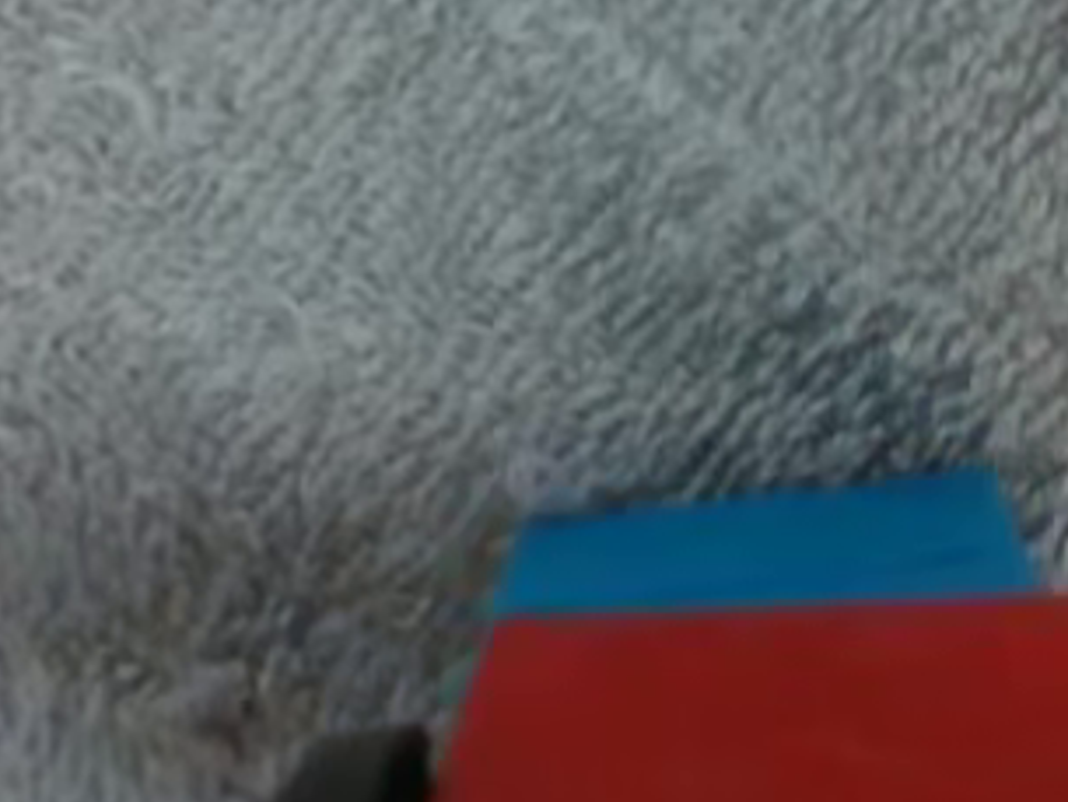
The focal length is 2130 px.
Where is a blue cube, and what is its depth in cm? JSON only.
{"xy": [751, 551], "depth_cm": 16.5}
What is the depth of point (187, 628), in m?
0.178
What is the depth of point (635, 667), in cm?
11.4
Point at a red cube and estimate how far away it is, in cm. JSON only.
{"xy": [817, 775], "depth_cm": 10.1}
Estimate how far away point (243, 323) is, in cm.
17.5
